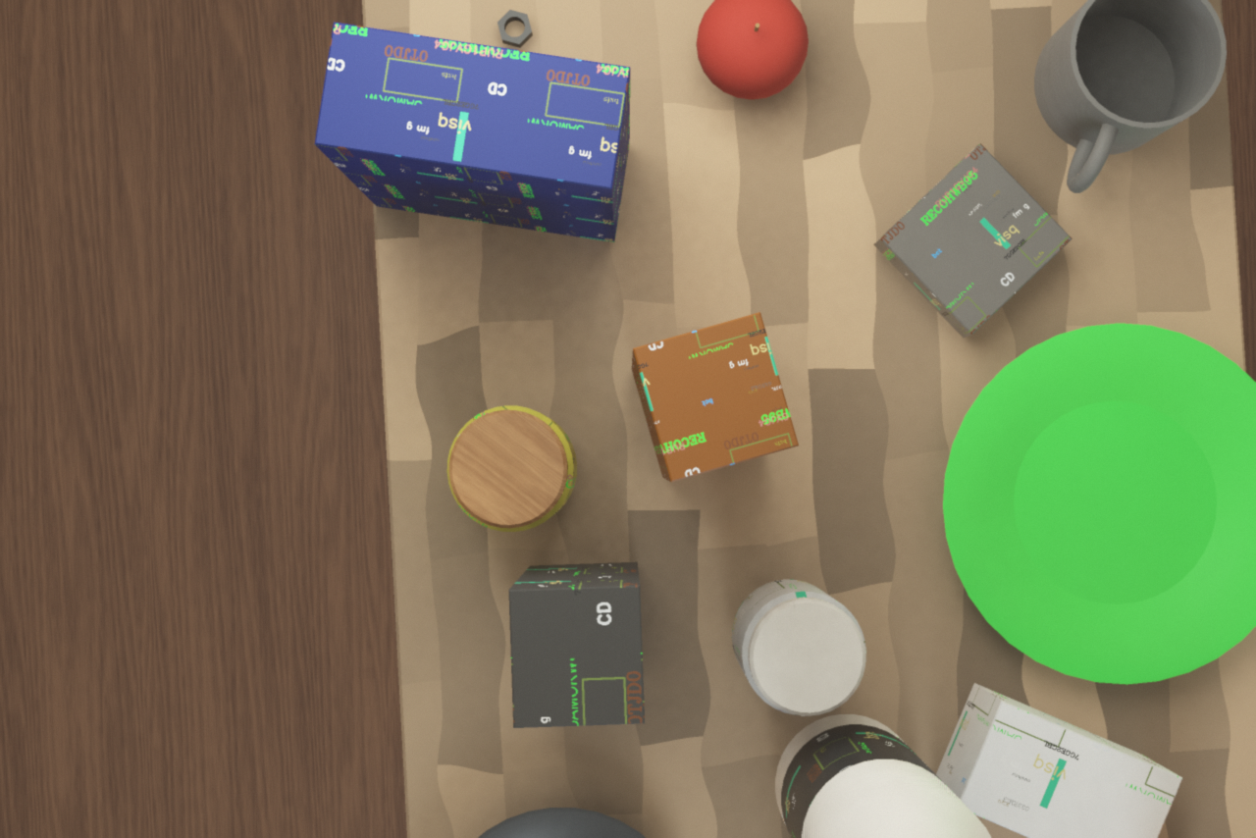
### Give me the direct distance from the jar at (511, 468) to the box at (1051, 774). Answer in centimeters.
35.3

### How far back from the lens is the jar at (511, 468) (centimeters)?
94.2

### Please tell me the depth of the box at (1051, 774) as seen from the camera. Answer in centimeters.
96.2

